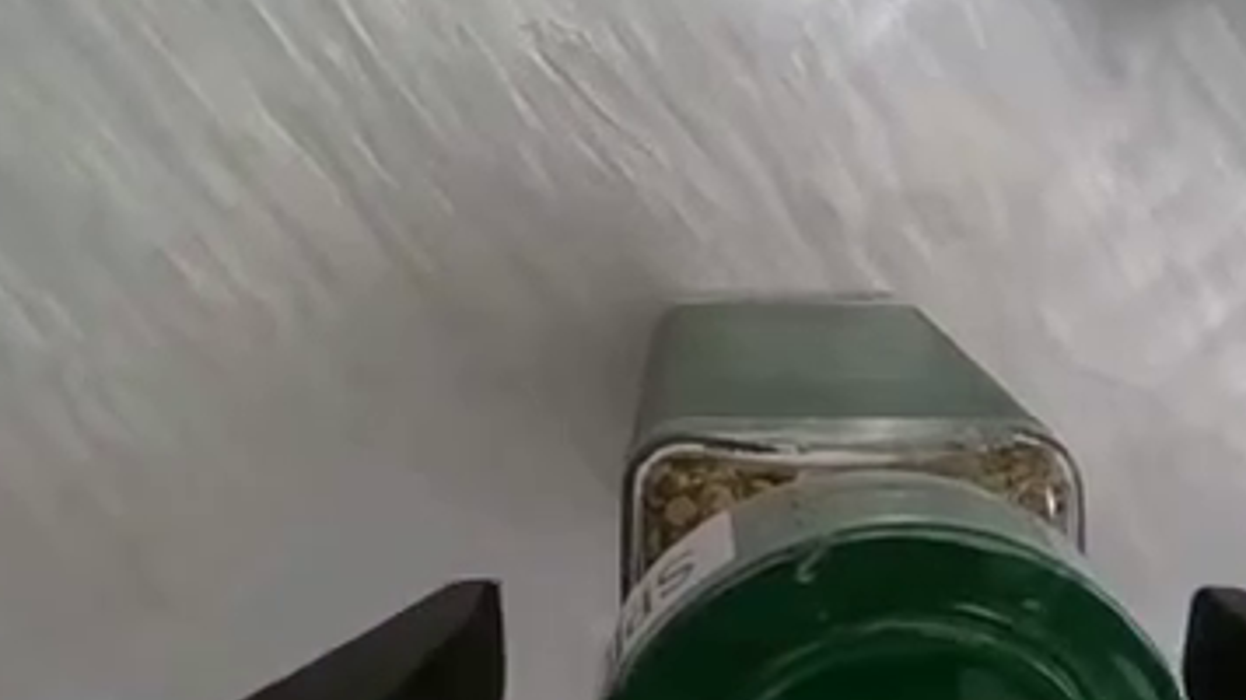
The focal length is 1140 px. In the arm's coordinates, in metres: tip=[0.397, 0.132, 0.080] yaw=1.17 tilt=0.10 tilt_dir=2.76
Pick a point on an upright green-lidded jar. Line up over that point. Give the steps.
Upright green-lidded jar: pixel (873, 680)
Going straight down, the gripper lands at: (849, 627)
Error right in the picture: about -0.002 m
Error up in the picture: about 0.009 m (measured in the arm's xy plane; from this camera angle, the point appears below the landing spot)
Picture right, in the arm's axes = (cos(yaw), sin(yaw)) = (cos(1.17), sin(1.17)) = (0.390, 0.921)
Picture up, in the arm's axes = (-sin(yaw), cos(yaw)) = (-0.921, 0.390)
Move = error right * picture right + error up * picture up = -0.002 * (0.390, 0.921) + 0.009 * (-0.921, 0.390) = (-0.009, 0.002) m
Target = tip + move = (0.397, 0.132) + (-0.009, 0.002) = (0.388, 0.134) m
Length of the move = sqrt((-0.009)^2 + 0.002^2) = 0.009 m
Already lined up (within 0.02 m)? 0.009 < 0.02, so yes
